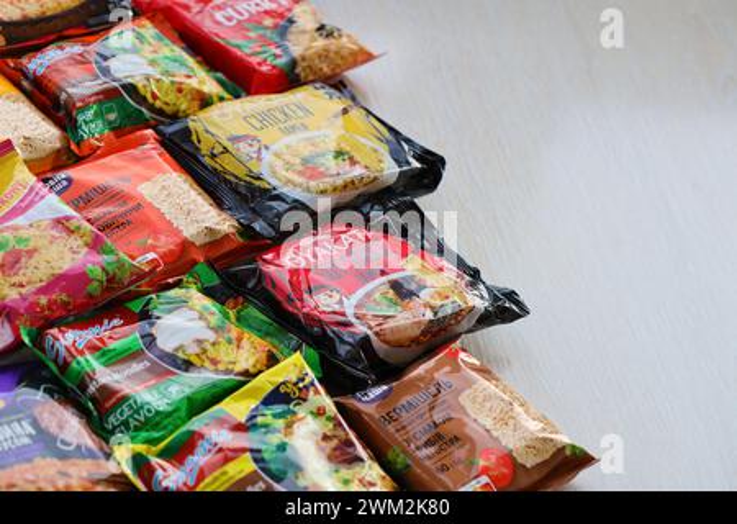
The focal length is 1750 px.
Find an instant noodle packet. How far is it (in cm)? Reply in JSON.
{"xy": [375, 292], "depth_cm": 93.4}
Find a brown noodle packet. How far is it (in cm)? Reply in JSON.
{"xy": [461, 429], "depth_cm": 87.5}
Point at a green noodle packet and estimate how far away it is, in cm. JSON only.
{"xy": [164, 356], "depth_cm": 88.6}
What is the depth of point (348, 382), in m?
0.922
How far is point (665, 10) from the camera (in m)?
1.299
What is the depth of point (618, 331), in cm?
100.2
